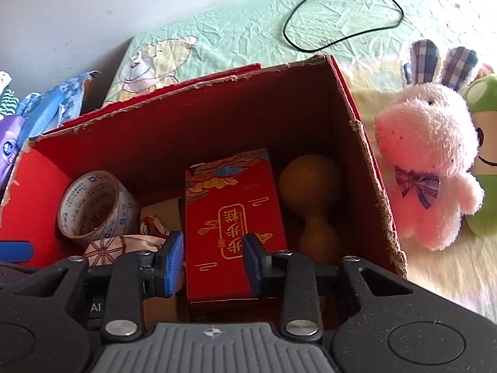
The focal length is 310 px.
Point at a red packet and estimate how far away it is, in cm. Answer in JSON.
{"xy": [233, 220], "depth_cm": 22.6}
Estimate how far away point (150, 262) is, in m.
0.092
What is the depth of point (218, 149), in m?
0.262
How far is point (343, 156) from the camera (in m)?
0.199
